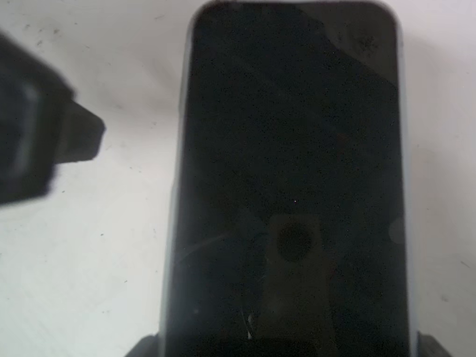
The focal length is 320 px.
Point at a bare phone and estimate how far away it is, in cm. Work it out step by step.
Position in the image: (287, 341)
Endpoints: (171, 227), (404, 227)
Size in pixels = 404 - 171 = 233 px
True size ~ 6.9 cm
Distance = focal length * true size / size in pixels = 320 * 6.9 / 233 = 9.5 cm
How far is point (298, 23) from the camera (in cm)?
10.7
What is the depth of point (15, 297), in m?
0.17
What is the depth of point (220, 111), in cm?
10.2
